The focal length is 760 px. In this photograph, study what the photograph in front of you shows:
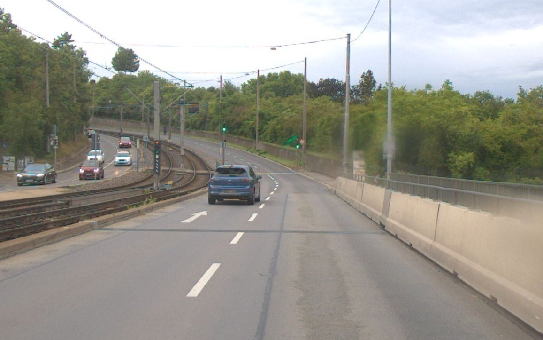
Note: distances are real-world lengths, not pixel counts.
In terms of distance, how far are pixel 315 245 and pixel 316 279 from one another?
4.27 m

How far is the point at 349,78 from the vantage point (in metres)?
60.2

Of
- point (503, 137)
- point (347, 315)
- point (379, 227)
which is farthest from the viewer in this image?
point (503, 137)

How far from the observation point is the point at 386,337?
22.1 ft

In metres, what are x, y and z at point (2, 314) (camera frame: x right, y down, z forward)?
(-2.71, 1.38, 7.83)

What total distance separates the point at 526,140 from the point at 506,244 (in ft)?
139

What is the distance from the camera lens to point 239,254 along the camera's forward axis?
12.8 meters

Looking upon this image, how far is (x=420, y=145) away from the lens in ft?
143

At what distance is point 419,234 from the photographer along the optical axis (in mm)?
14006

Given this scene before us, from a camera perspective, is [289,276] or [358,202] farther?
[358,202]

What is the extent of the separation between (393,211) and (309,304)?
400 inches

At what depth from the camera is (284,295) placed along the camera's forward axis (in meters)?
8.75

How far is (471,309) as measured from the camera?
7.96 m

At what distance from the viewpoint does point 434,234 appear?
12.7m

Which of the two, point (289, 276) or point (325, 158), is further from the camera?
point (325, 158)

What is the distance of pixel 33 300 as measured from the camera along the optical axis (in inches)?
340

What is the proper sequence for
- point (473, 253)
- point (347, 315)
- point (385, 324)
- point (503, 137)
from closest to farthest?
point (385, 324) → point (347, 315) → point (473, 253) → point (503, 137)

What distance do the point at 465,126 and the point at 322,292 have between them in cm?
3583

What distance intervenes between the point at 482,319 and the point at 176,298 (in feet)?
11.0

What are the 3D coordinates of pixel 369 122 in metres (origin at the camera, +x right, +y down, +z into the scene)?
(8.10, -3.69, 62.14)

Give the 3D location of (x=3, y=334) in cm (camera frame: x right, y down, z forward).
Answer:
(-236, 138, 689)

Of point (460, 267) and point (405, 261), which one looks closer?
point (460, 267)

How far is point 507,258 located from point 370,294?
162 cm
